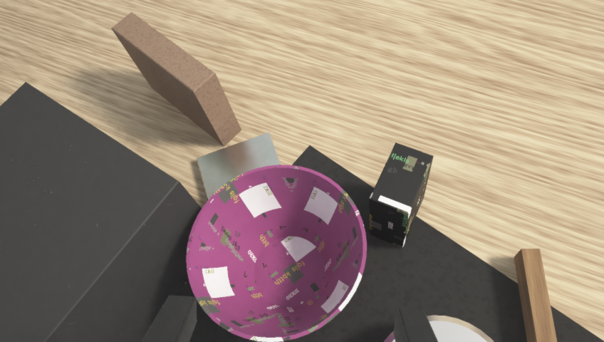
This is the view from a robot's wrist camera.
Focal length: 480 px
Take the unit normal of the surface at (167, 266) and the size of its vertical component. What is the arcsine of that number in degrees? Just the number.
0

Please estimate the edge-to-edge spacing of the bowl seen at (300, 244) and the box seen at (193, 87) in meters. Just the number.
0.07

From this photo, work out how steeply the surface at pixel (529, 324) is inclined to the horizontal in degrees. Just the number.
90

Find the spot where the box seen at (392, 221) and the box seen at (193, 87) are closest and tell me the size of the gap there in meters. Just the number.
0.14

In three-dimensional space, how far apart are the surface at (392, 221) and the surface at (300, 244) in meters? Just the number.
0.08

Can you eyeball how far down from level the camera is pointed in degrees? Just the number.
62

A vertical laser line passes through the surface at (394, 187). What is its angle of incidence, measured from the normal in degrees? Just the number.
0

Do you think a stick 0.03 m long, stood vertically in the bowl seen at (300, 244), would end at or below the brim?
yes

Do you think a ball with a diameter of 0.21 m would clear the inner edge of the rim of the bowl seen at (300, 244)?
no

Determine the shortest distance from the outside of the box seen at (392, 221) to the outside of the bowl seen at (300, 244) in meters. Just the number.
0.01

